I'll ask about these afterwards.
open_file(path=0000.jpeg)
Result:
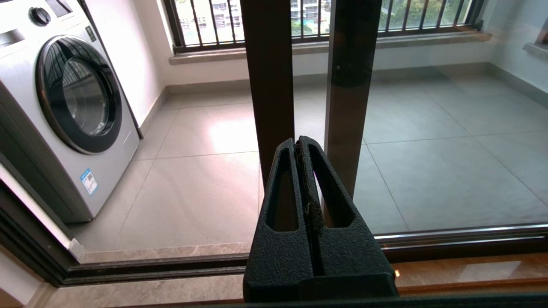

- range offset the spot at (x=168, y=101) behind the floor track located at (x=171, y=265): 105 centimeters
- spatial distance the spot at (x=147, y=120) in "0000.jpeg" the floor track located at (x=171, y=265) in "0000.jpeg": 113 centimeters
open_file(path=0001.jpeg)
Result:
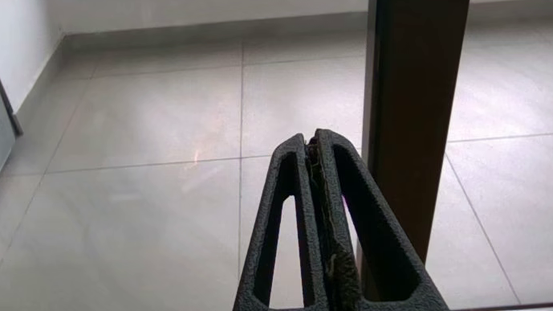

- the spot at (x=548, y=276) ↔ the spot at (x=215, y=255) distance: 80 centimeters
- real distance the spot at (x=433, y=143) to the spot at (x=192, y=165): 102 centimeters
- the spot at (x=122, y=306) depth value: 118 centimeters
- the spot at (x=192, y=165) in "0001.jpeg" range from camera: 155 centimeters
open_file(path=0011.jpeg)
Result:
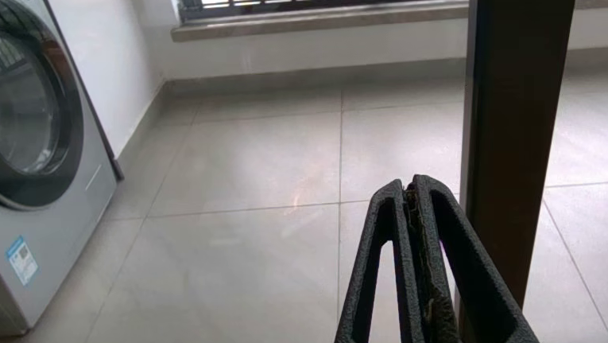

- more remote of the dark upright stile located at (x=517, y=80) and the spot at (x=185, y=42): The spot at (x=185, y=42)
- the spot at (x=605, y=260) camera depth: 125 centimeters
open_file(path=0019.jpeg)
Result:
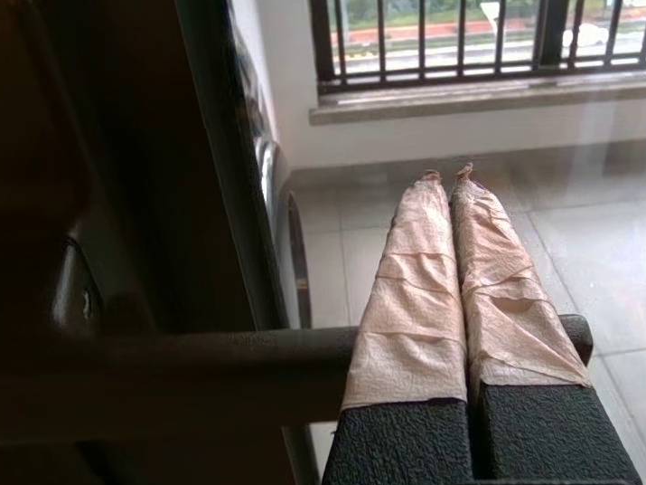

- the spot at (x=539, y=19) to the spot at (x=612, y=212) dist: 66 centimeters
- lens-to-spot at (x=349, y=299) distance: 162 centimeters
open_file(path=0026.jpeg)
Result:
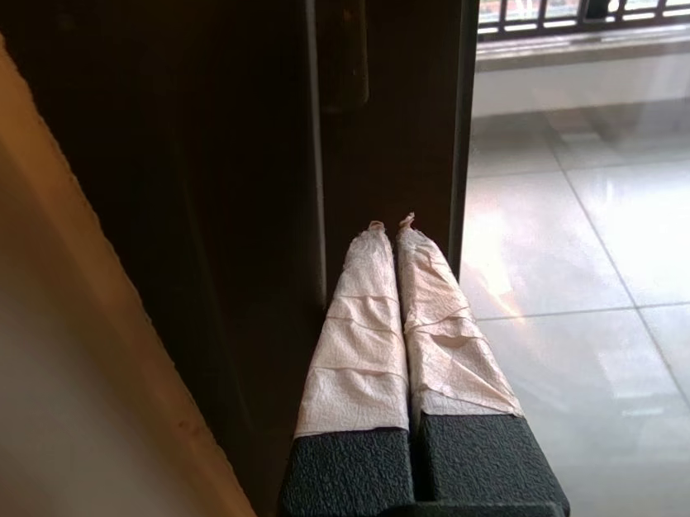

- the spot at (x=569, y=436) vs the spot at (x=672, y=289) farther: The spot at (x=672, y=289)
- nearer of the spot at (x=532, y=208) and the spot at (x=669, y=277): The spot at (x=669, y=277)
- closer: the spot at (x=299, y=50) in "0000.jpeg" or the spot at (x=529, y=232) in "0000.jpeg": The spot at (x=529, y=232) in "0000.jpeg"
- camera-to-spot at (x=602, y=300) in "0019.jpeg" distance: 152 centimeters
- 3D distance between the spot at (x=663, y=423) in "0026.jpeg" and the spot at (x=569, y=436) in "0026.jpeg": 20 centimeters
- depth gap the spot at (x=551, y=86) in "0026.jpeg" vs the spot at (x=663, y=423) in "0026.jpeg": 64 centimeters
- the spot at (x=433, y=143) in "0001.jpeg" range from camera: 64 centimeters
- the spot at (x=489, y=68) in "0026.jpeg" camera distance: 169 centimeters
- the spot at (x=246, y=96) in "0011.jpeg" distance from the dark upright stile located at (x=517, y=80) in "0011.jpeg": 170 centimeters
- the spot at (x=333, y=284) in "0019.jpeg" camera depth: 168 centimeters
